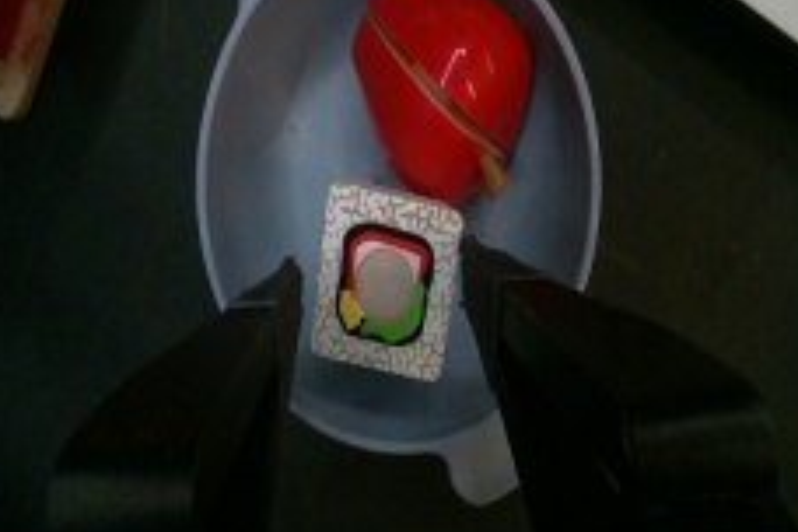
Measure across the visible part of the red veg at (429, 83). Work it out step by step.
Physical size ≈ 5.7 cm
Endpoints: (355, 59), (524, 115)
Apparent size = sqrt((524 - 355)^2 + (115 - 59)^2) = 178 px
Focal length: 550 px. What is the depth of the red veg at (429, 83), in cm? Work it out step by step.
Distance = focal length * physical size / apparent size = 550 * 5.7 / 178 = 17.6 cm
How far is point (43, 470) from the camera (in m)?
0.241
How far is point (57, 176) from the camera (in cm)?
23.3
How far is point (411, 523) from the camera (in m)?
0.235
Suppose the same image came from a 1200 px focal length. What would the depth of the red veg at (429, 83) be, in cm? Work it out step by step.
Distance = focal length * physical size / apparent size = 1200 * 5.7 / 178 = 38.4 cm
